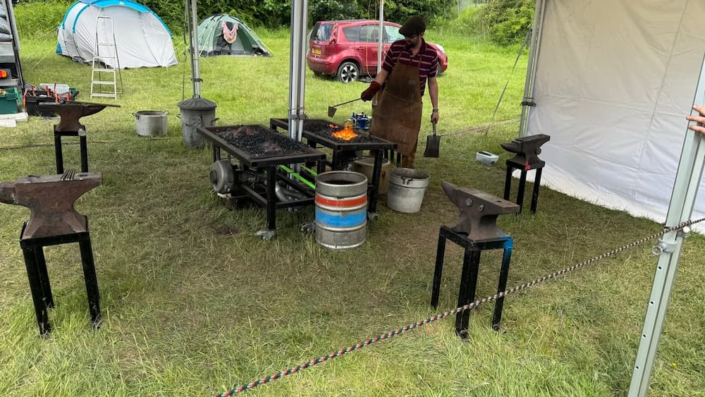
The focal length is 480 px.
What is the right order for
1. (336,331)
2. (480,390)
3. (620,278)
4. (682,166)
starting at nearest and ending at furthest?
(682,166) < (480,390) < (336,331) < (620,278)

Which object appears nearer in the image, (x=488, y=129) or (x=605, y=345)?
(x=605, y=345)

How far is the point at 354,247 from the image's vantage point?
4.10 metres

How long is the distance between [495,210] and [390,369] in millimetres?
1039

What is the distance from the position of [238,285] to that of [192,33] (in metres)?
4.62

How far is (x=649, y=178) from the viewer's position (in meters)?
5.23

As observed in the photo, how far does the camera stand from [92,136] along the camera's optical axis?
287 inches

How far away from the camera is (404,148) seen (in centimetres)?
552

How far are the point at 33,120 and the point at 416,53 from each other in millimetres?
6650

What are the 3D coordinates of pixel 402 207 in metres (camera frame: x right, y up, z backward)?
(0.51, -0.09, -4.96)

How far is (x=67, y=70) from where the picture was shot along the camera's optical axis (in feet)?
41.6

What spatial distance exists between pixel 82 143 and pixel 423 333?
3.98 m

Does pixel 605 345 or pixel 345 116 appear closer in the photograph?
pixel 605 345

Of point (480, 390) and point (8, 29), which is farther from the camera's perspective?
point (8, 29)

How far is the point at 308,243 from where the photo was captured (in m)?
4.03

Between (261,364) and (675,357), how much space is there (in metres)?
2.39

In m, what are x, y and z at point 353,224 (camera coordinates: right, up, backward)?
(0.01, -0.22, -4.02)

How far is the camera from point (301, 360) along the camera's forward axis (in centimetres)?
269

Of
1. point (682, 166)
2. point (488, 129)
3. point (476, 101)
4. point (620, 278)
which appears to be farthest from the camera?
point (476, 101)

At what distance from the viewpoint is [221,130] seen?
4.93 meters

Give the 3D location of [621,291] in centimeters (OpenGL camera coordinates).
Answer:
(196, -68, -352)

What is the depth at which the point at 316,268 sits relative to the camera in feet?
12.3

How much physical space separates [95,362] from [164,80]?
11.1 meters
